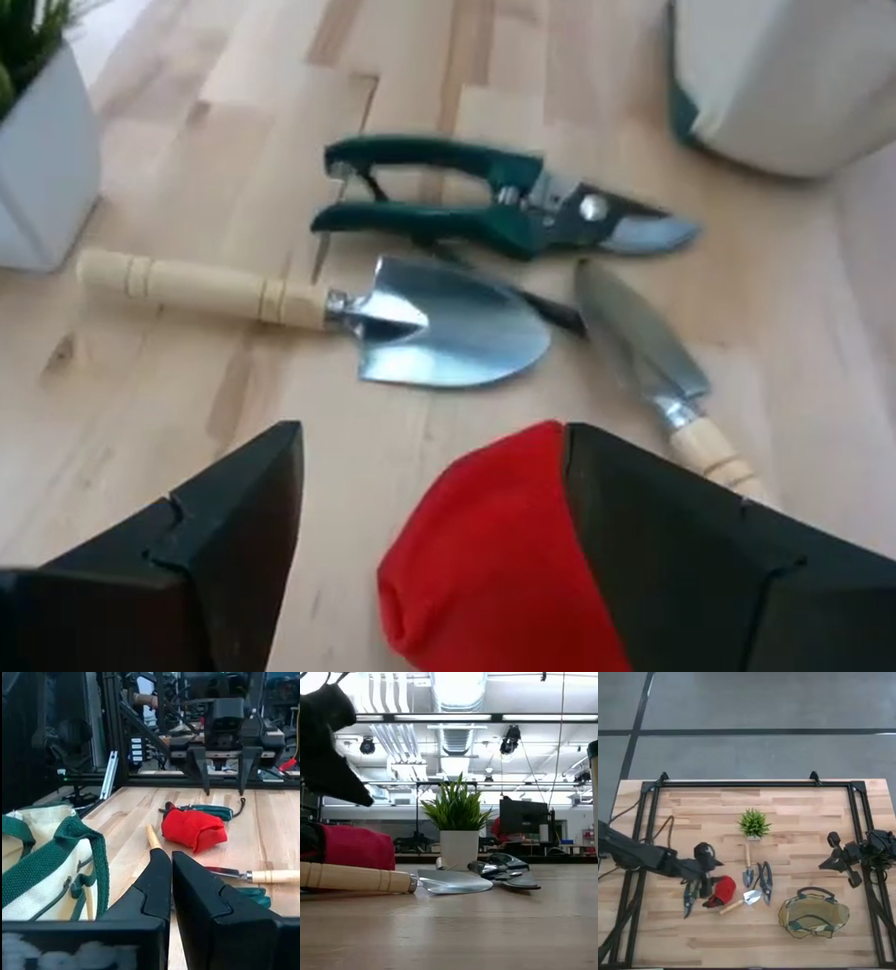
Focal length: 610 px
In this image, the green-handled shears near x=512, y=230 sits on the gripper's right.
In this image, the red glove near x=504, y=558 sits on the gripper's right.
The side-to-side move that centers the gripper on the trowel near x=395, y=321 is 0.5 centimeters to the left.
